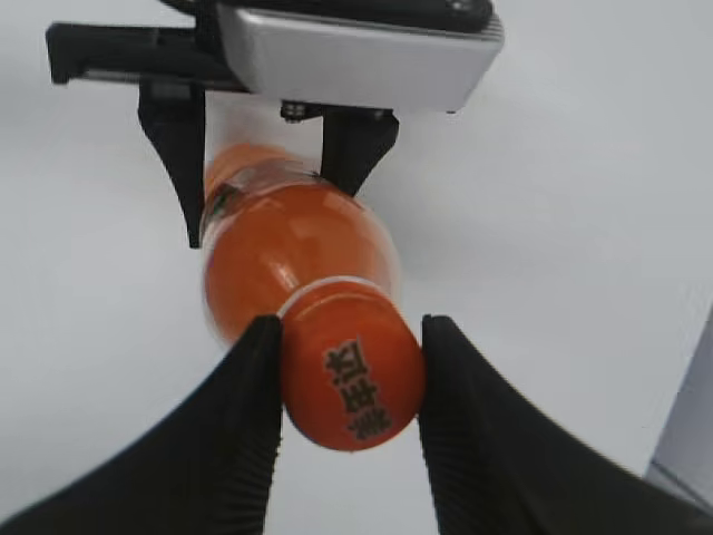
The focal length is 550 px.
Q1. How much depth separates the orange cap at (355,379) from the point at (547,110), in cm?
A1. Around 25.5 centimeters

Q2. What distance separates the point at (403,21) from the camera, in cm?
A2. Around 12.9 centimeters

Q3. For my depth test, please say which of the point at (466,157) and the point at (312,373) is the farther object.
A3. The point at (466,157)

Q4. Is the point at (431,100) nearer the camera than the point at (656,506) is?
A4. Nope

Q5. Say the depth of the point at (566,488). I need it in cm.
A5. Around 6.3 centimeters

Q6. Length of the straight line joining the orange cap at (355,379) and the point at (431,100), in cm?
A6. Around 8.1 centimeters

